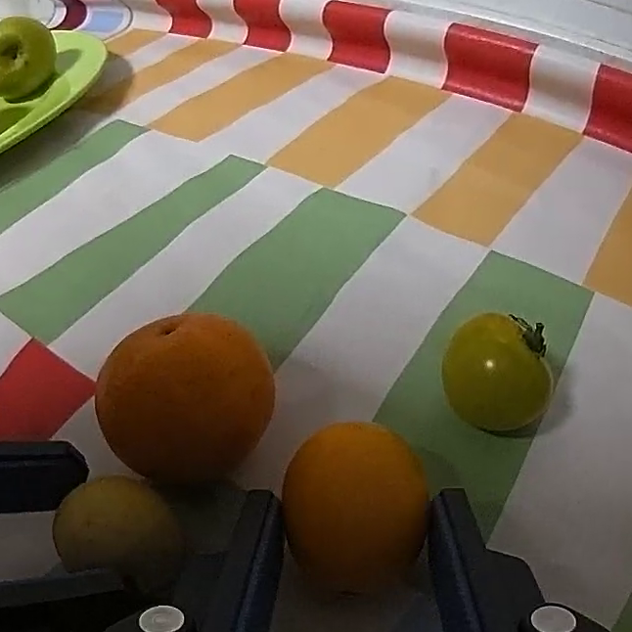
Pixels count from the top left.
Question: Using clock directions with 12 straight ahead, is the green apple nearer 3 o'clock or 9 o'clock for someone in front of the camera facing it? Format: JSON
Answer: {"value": "3 o'clock"}

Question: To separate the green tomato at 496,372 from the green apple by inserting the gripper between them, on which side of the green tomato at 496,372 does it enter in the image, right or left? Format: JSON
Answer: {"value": "left"}

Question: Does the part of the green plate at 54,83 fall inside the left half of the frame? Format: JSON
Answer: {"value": "yes"}

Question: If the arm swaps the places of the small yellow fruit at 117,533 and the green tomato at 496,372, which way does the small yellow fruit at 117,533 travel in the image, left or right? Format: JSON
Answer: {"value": "right"}

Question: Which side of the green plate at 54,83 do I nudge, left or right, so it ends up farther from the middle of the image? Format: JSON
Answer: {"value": "right"}

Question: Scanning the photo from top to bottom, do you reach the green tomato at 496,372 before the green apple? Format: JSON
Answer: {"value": "no"}

